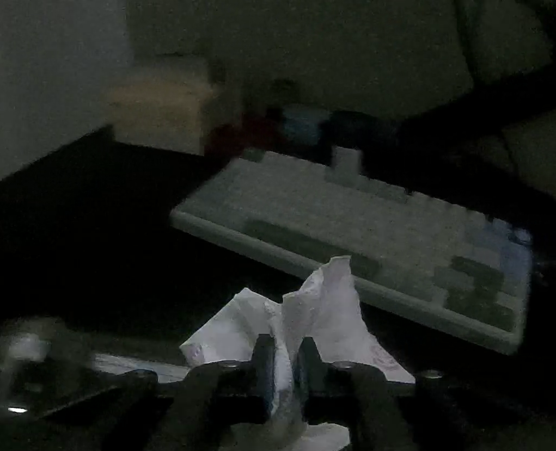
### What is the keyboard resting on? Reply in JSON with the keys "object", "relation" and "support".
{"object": "keyboard", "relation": "on", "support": "dark surface"}

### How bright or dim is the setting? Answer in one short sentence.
The setting is dim, with very little light on the scene.

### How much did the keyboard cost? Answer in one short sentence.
I can't tell what the keyboard cost from a photo.

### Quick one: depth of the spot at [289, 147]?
roughly 0.463m

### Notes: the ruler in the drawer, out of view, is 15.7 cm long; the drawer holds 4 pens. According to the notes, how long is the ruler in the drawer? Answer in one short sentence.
The ruler in the drawer is 15.7 cm long.

